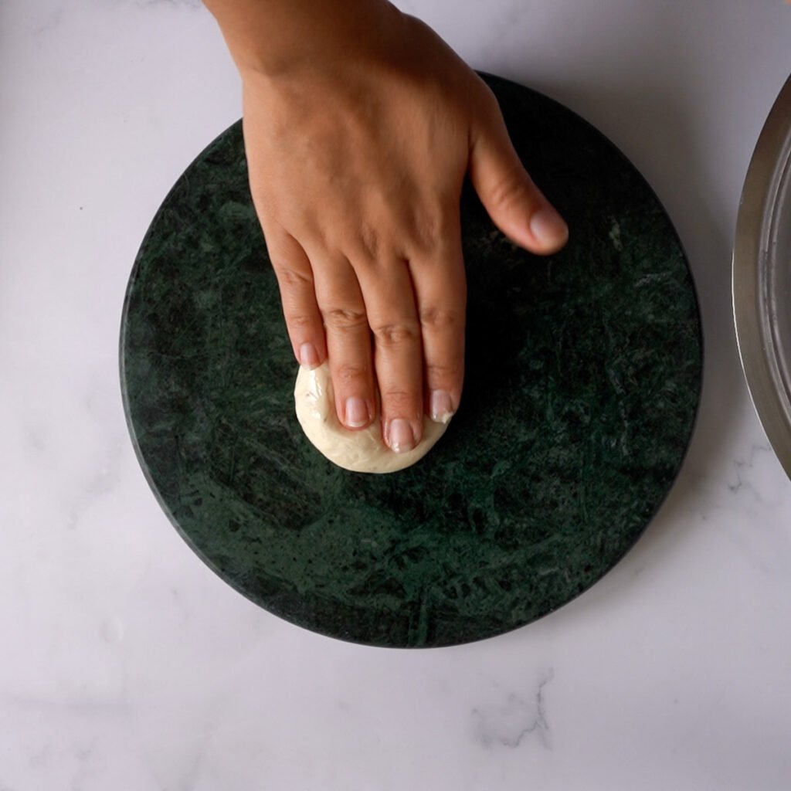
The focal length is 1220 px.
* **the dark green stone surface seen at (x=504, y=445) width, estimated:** 25 cm
